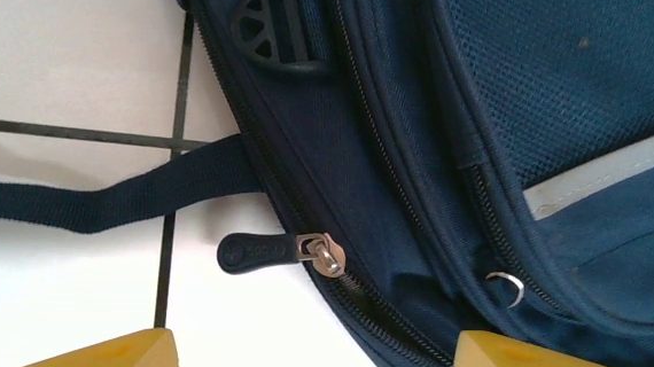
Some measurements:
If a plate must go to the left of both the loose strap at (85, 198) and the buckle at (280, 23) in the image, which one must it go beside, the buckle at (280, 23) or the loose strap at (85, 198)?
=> The loose strap.
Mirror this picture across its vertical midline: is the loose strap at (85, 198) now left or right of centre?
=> Right.
